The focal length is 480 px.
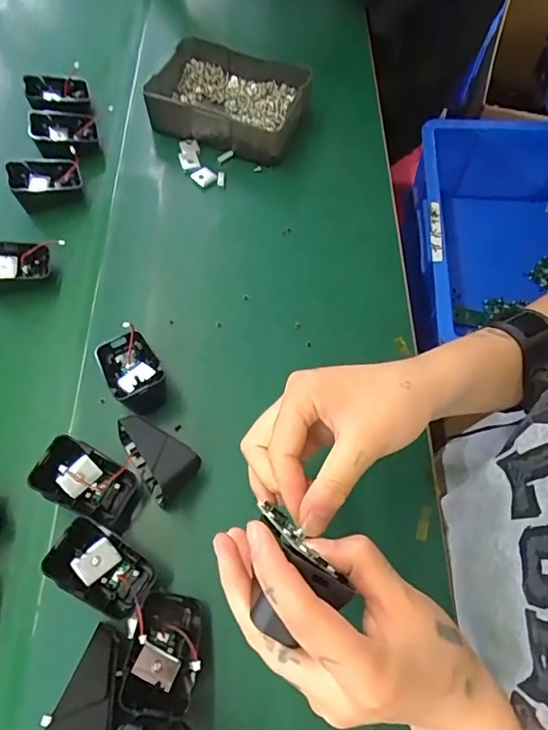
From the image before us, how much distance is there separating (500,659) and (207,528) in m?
0.208

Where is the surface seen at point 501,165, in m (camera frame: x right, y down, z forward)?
(0.371, -0.324, 0.786)

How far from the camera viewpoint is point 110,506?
36.3 centimetres

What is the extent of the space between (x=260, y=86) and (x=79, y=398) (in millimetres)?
411

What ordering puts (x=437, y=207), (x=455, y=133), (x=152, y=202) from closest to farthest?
(x=152, y=202), (x=437, y=207), (x=455, y=133)

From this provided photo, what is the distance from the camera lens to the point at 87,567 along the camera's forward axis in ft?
1.091

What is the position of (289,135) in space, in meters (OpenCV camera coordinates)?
(0.016, -0.237, 0.502)

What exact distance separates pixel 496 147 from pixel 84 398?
720 mm

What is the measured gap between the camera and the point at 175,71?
0.566 meters

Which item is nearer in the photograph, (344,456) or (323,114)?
(344,456)

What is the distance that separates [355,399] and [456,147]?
0.666 meters

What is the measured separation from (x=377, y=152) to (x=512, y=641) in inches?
18.15

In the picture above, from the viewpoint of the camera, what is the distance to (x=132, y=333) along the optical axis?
1.345ft

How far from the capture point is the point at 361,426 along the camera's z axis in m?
0.262

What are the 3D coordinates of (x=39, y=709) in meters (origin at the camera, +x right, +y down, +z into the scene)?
(-0.163, 0.240, 0.333)

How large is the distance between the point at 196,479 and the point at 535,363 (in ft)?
0.848

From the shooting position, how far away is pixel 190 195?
51.5cm

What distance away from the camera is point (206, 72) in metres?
0.578

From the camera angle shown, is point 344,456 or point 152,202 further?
point 152,202

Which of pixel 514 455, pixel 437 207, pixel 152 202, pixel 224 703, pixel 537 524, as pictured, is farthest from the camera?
pixel 437 207

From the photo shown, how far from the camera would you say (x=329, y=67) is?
0.569 meters

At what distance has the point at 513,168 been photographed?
0.787m

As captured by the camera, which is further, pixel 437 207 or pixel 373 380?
pixel 437 207
